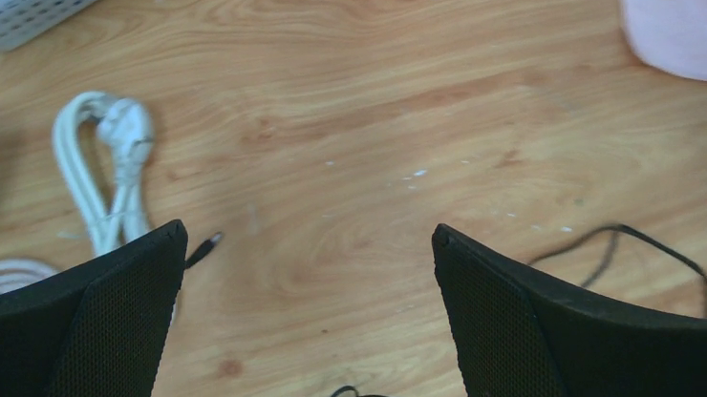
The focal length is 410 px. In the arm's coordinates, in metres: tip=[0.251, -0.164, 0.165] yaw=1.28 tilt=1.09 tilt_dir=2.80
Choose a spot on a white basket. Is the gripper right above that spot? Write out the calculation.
White basket: pixel (5, 2)
Where the gripper would land: (287, 250)
Gap right in the picture ~ -0.173 m
Gap up in the picture ~ 0.135 m
Picture right, in the arm's axes = (cos(yaw), sin(yaw)) = (cos(1.28), sin(1.28)) = (0.287, 0.958)
Picture up, in the arm's axes = (-sin(yaw), cos(yaw)) = (-0.958, 0.287)
Move = gap right * picture right + gap up * picture up = -0.173 * (0.287, 0.958) + 0.135 * (-0.958, 0.287) = (-0.179, -0.127) m
New position = tip + move = (0.251, -0.164) + (-0.179, -0.127) = (0.072, -0.291) m
Length of the move = sqrt((-0.179)**2 + (-0.127)**2) = 0.219 m
Lined up (within 0.02 m)? 0.219 >= 0.02, so no
